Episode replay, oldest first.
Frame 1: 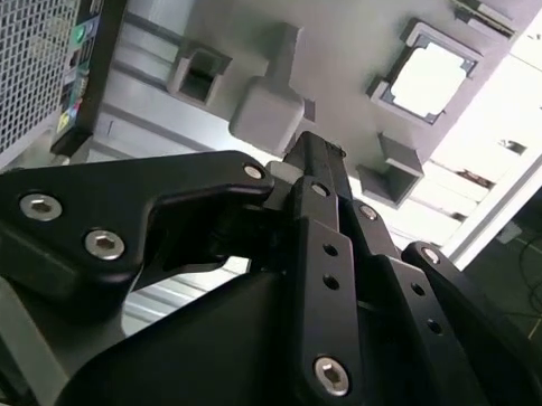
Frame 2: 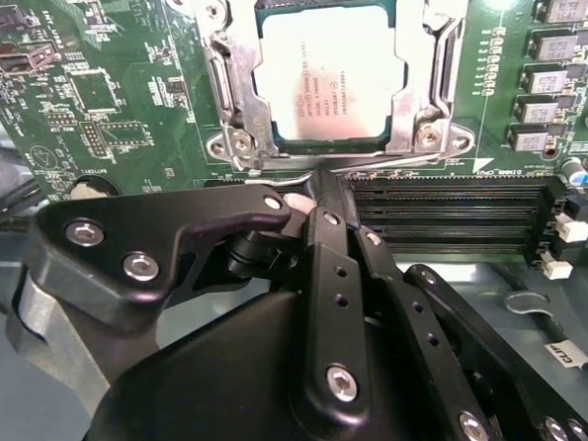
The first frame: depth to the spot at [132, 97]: 0.36 meters
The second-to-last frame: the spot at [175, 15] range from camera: 0.32 meters
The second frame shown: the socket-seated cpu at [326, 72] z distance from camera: 0.13 meters
